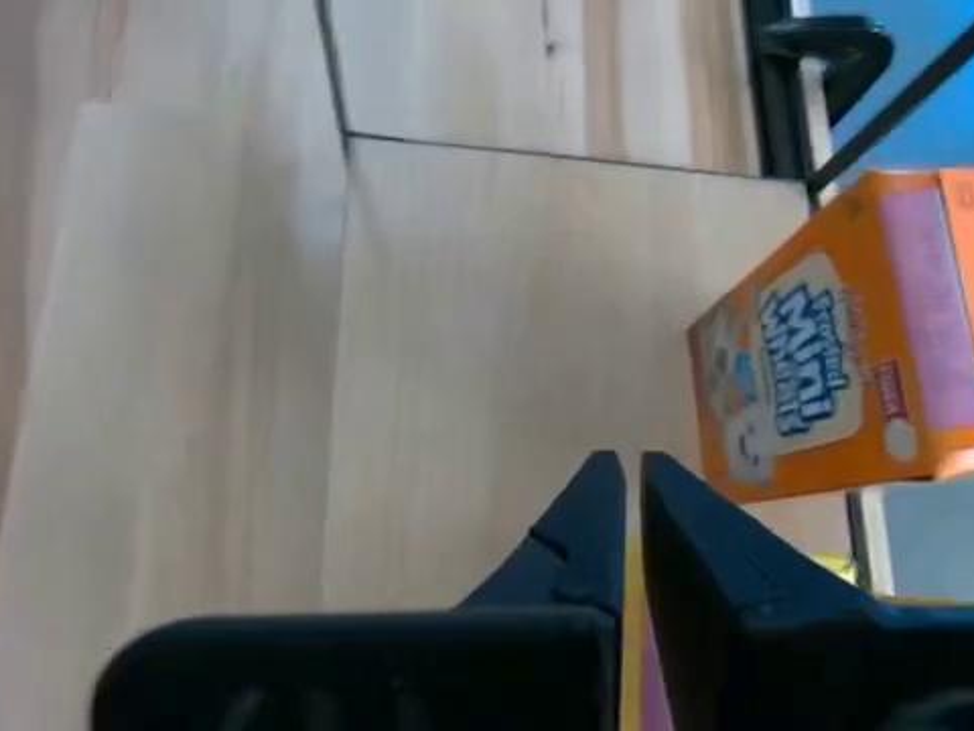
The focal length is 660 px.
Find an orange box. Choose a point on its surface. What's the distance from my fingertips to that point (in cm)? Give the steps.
Where the fingertips would meet: at (639, 479), depth ≈ 10.9 cm
Orange box: at (883, 368), depth ≈ 14.9 cm
Ahead = object depth − fingertip depth = 14.9 − 10.9 = 4.0 cm
Right of the fingertips ≈ 5.9 cm
Down from the fingertips ≈ -1.8 cm
Total distance = √(ahead² + right² + down²) = √(4.0² + 5.9² + (-1.8)²) = 7.4 cm
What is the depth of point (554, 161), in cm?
26.6
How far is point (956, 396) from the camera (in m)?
0.135
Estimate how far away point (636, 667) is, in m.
0.226
